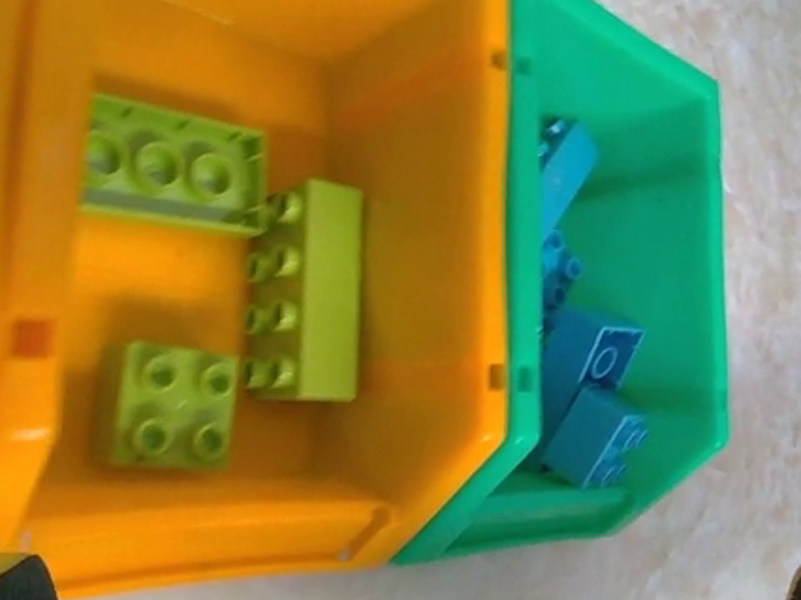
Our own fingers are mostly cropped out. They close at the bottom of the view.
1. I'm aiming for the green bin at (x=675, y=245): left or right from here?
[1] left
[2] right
[2] right
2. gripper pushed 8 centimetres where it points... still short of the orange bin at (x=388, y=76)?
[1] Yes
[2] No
[1] Yes
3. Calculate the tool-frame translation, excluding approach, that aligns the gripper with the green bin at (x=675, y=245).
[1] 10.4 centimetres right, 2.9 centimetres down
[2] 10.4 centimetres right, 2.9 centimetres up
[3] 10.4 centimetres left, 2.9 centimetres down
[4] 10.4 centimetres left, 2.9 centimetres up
[1] 10.4 centimetres right, 2.9 centimetres down
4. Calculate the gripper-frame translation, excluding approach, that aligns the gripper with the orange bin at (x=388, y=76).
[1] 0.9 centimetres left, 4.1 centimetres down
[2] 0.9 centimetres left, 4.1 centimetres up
[2] 0.9 centimetres left, 4.1 centimetres up
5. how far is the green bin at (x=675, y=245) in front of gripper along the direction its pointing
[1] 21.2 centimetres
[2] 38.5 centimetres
[1] 21.2 centimetres
